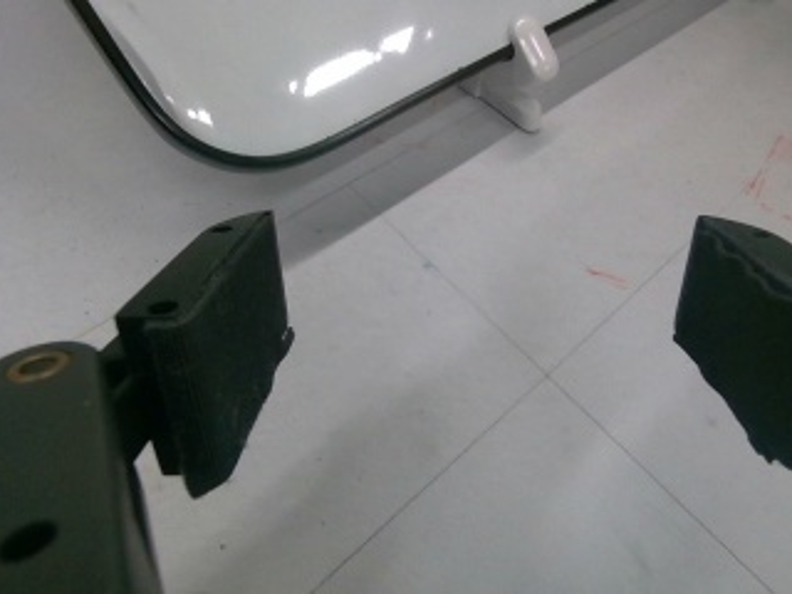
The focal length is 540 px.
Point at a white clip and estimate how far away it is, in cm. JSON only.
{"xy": [503, 85], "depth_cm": 19.7}
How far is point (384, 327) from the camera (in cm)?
15.6
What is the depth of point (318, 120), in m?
0.149
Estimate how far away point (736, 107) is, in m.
0.228
